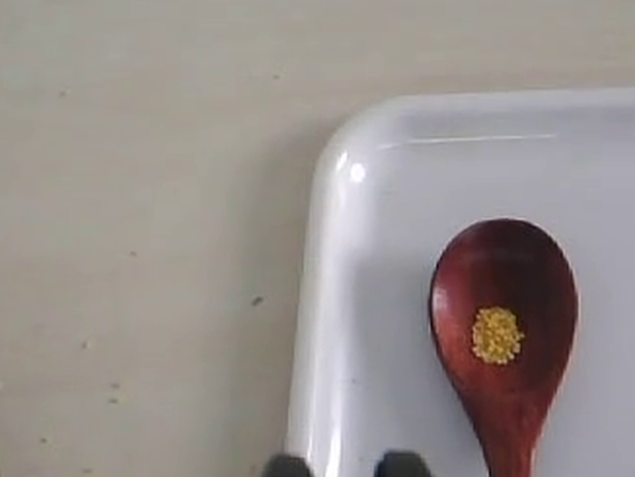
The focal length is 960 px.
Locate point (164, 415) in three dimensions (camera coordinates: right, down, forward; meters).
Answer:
(-0.046, 0.054, 0.292)

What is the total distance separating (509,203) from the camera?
29.6 centimetres

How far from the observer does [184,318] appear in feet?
1.000

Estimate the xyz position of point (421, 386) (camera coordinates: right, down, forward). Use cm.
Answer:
(3.0, 4.3, 27.8)

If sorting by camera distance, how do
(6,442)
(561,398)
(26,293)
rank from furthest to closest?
1. (26,293)
2. (6,442)
3. (561,398)

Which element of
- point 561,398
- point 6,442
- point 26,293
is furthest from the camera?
point 26,293

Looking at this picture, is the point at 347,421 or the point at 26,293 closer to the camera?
the point at 347,421

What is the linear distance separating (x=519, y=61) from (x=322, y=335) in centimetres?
11.5

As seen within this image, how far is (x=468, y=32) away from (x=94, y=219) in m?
0.142

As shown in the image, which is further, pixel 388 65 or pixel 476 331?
pixel 388 65

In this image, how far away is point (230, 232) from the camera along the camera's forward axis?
1.032 ft

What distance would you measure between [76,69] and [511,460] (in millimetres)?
211

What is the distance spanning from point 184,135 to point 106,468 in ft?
0.379

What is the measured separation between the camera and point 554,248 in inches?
10.60

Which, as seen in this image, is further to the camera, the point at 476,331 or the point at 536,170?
the point at 536,170

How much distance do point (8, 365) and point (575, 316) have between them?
7.00 inches

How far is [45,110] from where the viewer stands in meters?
0.351

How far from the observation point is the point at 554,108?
0.300 metres

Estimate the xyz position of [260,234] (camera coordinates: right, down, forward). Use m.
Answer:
(-0.019, -0.001, 0.312)

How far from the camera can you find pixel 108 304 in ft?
1.025

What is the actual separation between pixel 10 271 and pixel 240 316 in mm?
83

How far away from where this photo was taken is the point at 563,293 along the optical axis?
267mm

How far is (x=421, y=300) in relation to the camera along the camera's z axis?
0.289m
